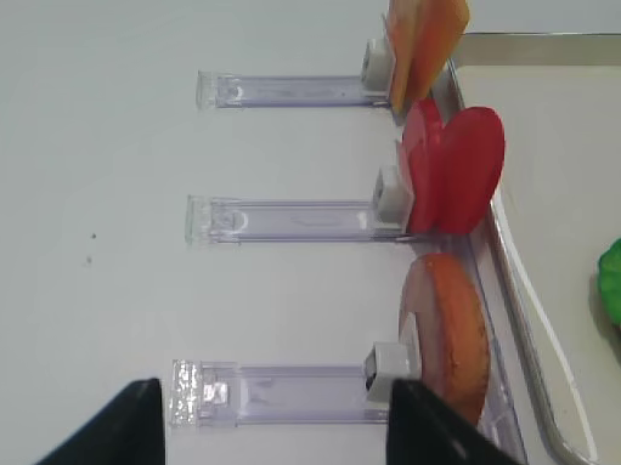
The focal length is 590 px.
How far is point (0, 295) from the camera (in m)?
0.37
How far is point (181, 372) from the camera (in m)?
0.34
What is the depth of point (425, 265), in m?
0.28
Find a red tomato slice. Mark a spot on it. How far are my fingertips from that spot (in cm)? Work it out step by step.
Where the fingertips would meet: at (277, 401), depth ≈ 12.1 cm
Red tomato slice: at (474, 140), depth ≈ 33.3 cm
Forward = object depth - fingertip depth = 33.3 - 12.1 = 21.2 cm
Right of the fingertips ≈ 11.1 cm
Down from the fingertips ≈ -9.7 cm
Total distance = √(forward² + right² + down²) = √(21.2² + 11.1² + (-9.7)²) = 25.8 cm
